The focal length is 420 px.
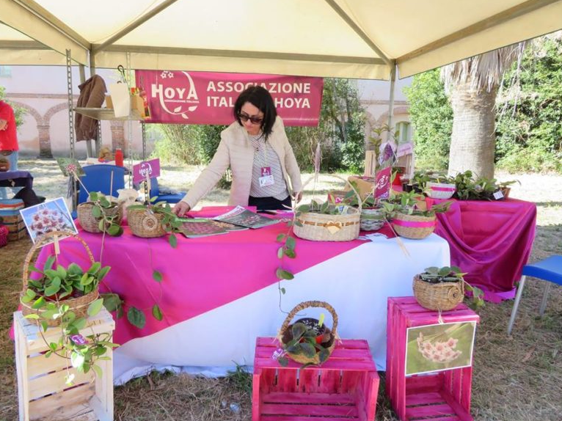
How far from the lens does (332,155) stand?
11.4m

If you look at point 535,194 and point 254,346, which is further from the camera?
point 535,194

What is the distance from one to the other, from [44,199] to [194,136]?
499 cm

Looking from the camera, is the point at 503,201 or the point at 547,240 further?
the point at 547,240

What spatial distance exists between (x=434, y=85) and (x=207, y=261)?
11060mm

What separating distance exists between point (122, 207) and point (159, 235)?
10.4 inches

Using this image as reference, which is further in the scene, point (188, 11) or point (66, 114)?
point (66, 114)

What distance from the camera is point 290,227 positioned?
201 centimetres

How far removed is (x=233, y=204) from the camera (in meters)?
2.69

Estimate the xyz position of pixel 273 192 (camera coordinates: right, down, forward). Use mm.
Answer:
(-50, -116, 2717)

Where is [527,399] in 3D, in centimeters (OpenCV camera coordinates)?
(115, 88, 198)

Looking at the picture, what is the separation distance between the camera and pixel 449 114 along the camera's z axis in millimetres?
11373

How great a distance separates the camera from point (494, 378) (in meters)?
2.14

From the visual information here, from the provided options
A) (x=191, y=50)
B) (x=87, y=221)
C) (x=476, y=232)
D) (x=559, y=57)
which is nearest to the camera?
(x=87, y=221)

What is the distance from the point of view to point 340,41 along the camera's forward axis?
3846 millimetres

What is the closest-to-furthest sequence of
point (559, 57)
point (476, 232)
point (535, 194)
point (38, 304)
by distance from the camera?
point (38, 304), point (476, 232), point (535, 194), point (559, 57)

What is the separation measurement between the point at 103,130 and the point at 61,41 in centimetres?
1066

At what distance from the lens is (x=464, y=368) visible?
179cm

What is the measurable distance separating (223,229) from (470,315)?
3.72ft

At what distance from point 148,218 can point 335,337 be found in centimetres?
93

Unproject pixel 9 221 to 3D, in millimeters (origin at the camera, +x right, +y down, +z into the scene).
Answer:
(-2841, 119, 4388)

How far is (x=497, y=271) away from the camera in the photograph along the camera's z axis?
319 cm

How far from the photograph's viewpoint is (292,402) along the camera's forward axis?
1.81 metres
